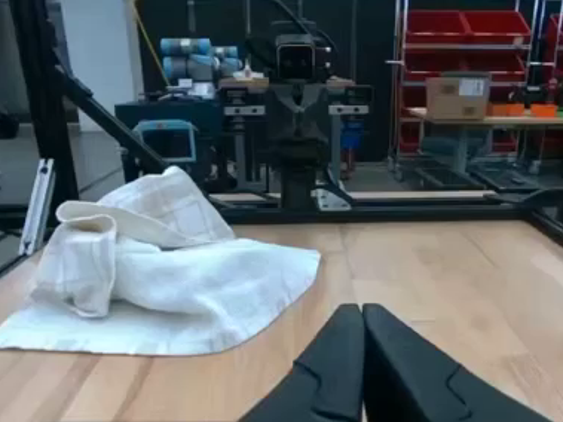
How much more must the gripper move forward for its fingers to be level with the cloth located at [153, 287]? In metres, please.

0.317m.

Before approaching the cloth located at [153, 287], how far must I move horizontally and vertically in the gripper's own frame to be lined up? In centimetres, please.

16.8cm to the left / 14.8cm down.

